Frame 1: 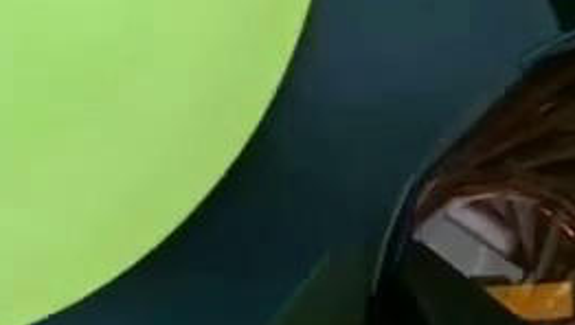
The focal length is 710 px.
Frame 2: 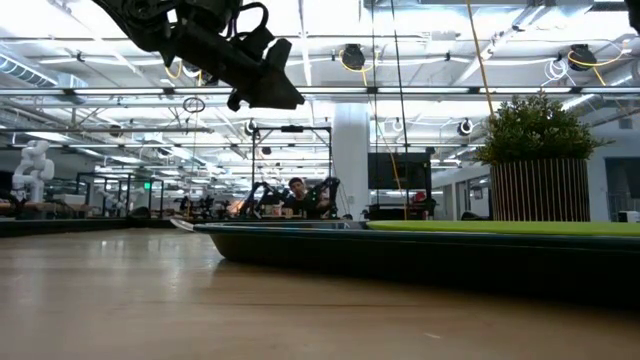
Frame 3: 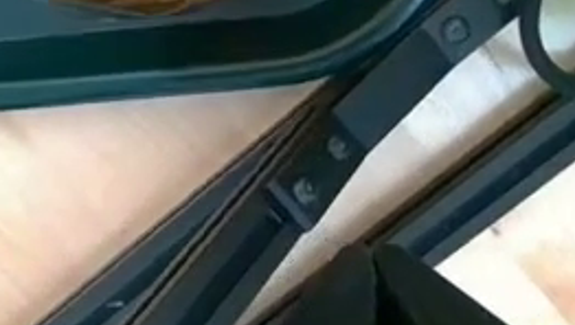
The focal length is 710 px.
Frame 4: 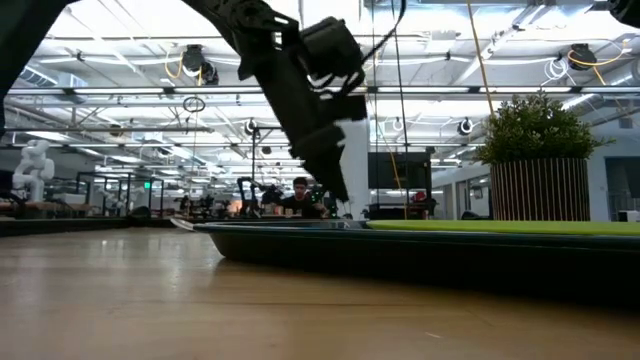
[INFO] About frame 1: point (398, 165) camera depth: 190 mm.
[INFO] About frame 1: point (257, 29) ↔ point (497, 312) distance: 112 mm.
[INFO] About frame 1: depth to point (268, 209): 192 mm.
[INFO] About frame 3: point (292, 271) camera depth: 271 mm.
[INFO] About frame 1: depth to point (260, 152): 192 mm.
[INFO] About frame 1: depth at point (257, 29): 175 mm.
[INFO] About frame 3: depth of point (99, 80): 233 mm.
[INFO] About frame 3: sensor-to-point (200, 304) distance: 182 mm.
